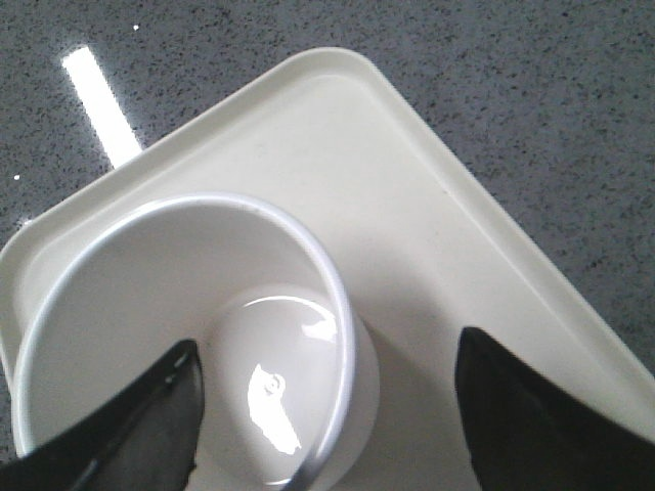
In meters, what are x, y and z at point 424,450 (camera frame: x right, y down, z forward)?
(0.037, 0.081, 0.190)

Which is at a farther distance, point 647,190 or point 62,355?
point 647,190

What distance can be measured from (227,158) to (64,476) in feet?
0.682

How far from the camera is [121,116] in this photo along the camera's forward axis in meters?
0.290

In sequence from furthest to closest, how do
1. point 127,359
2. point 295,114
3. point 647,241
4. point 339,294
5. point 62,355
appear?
point 295,114, point 647,241, point 127,359, point 62,355, point 339,294

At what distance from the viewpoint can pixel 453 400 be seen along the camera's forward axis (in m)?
0.194

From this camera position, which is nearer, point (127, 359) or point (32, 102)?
point (127, 359)

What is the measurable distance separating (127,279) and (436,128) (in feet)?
0.512

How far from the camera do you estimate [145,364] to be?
0.187 m

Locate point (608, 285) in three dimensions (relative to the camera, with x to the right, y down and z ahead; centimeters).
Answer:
(11.2, 2.1, 20.0)

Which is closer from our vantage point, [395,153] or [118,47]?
[395,153]

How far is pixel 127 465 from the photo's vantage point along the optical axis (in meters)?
0.076

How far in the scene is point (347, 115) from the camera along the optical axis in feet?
0.834

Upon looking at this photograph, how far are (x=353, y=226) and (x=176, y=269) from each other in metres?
0.085

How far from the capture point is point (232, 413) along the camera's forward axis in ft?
0.685

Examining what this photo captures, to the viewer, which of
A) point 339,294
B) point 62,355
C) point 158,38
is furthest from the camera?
point 158,38

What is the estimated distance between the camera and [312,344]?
0.701 ft

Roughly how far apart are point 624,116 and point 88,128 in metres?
0.277

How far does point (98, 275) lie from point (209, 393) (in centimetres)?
8.2

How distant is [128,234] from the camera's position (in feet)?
0.509

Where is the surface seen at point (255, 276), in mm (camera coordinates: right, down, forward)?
(-29, 18, 214)

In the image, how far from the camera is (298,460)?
196 millimetres

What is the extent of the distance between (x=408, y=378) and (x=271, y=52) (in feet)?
0.625
